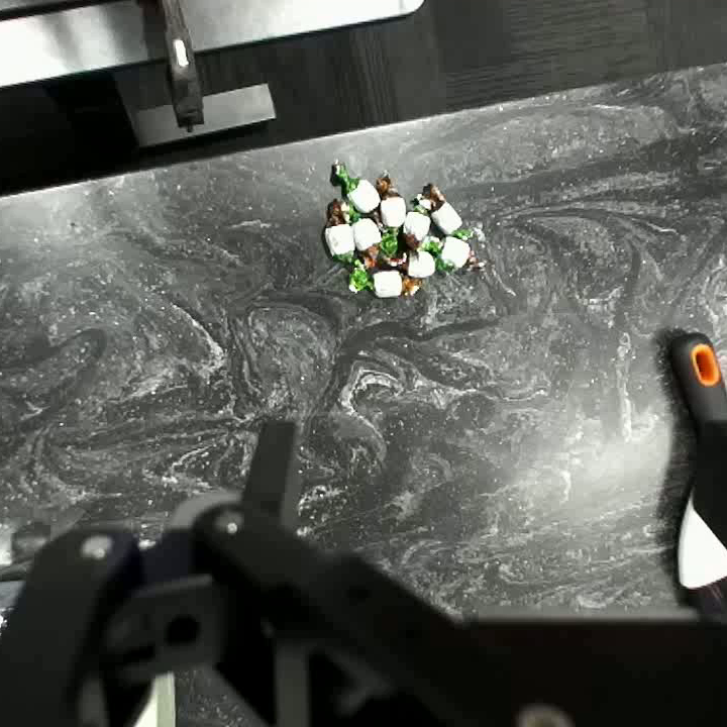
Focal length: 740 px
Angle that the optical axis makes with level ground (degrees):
72
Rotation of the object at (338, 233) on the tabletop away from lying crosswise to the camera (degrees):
86
